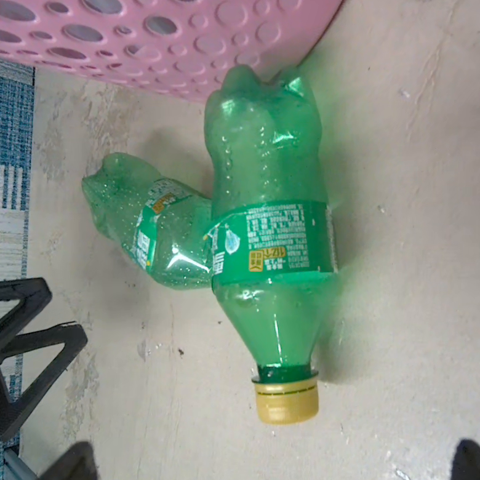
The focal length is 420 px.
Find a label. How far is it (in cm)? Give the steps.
Pixel: (273, 239)
Endpoints: (212, 249), (332, 233)
Size in pixels = sqrt((332 - 212)^2 + (249 - 233)^2) = 121 px
True size ≈ 5.7 cm
Distance = focal length * true size / size in pixels = 420 * 5.7 / 121 = 19.8 cm
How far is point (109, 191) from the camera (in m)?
0.295
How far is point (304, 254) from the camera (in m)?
0.185
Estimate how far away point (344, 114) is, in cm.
22.6
